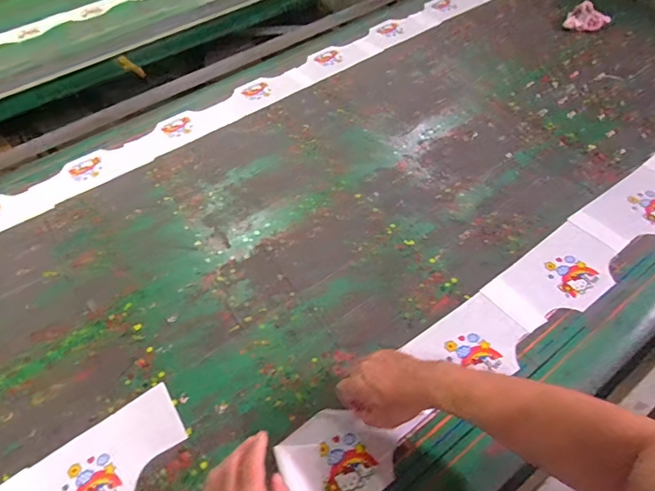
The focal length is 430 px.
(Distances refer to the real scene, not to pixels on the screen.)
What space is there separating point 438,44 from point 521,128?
0.399 meters

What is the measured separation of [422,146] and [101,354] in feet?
2.576

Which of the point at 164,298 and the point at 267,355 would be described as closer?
the point at 267,355

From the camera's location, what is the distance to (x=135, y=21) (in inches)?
65.45

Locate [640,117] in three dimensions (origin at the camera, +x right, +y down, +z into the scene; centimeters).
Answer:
(72.9, -29.9, 97.7)

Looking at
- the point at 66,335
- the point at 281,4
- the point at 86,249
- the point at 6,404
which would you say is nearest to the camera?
the point at 6,404

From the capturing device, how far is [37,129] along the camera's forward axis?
1670mm

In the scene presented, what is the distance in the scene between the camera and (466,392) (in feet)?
1.673

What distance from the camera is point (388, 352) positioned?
0.594m

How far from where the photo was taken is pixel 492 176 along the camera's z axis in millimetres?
916

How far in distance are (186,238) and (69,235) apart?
0.263 meters

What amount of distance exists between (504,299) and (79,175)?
990mm

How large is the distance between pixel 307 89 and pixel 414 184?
0.459 m

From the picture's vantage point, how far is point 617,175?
0.871 m

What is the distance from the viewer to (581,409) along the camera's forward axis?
454 mm

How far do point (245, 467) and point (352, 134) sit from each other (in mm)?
776

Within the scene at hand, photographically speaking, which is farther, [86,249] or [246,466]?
[86,249]

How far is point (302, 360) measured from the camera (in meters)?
0.705

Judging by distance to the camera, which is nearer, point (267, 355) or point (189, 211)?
point (267, 355)

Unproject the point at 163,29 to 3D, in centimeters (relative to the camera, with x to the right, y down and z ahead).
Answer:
(-67.3, -88.5, 175.9)

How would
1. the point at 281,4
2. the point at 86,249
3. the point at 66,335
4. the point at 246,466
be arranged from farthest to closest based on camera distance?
the point at 281,4 → the point at 86,249 → the point at 66,335 → the point at 246,466

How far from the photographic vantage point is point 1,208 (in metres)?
1.002

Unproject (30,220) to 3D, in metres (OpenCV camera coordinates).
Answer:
(-0.662, -0.056, 0.969)
